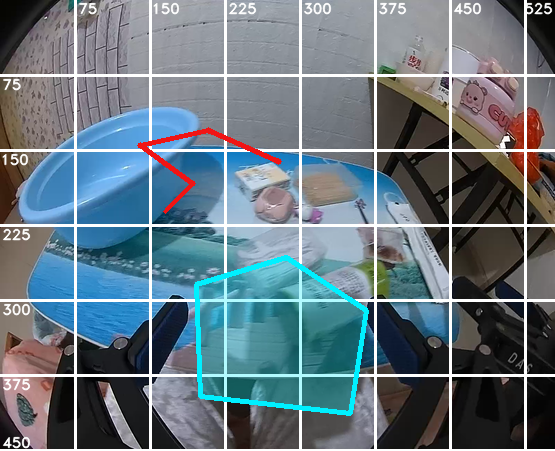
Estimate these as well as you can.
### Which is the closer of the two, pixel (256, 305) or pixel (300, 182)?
Pixel (256, 305)

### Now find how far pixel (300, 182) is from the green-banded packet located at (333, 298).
19.6 cm

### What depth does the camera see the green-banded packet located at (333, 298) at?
14.7 cm

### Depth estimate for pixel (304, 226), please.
25.8 cm

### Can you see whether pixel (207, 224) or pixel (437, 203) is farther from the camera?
Pixel (437, 203)

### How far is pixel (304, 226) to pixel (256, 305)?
11.7 cm

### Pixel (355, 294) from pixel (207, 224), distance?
17.4 cm

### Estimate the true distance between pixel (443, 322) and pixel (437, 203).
38.4 cm

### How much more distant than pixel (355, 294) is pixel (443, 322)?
3.5 cm

